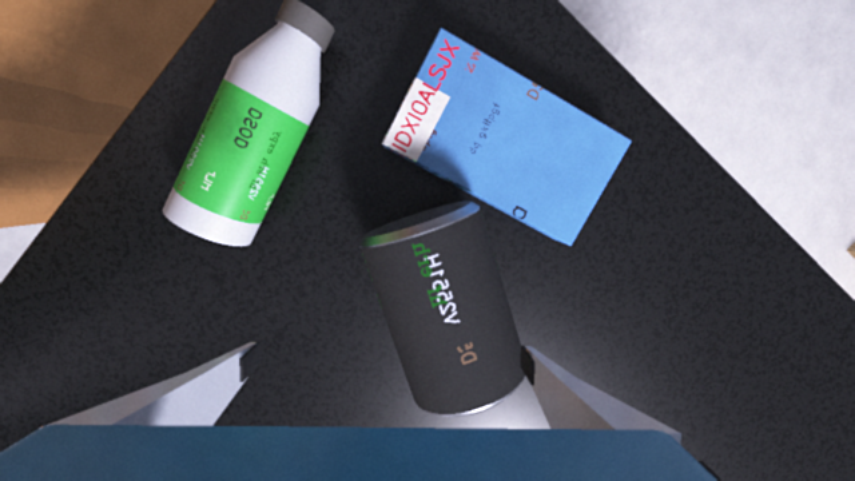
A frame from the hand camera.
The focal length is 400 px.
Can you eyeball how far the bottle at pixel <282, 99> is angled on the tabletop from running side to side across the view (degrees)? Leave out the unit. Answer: 61
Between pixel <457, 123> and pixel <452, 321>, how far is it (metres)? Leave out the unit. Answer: 0.115
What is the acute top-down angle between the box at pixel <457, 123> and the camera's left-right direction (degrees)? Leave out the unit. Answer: 28
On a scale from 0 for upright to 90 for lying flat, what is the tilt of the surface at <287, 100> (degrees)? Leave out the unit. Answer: 51
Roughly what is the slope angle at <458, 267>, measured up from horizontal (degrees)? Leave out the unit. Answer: 20
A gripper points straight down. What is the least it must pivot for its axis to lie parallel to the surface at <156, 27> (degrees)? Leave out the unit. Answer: 0
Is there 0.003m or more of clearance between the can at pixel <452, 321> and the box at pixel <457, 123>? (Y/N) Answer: Y.
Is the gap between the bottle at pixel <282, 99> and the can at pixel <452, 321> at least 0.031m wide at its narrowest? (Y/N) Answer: Y.
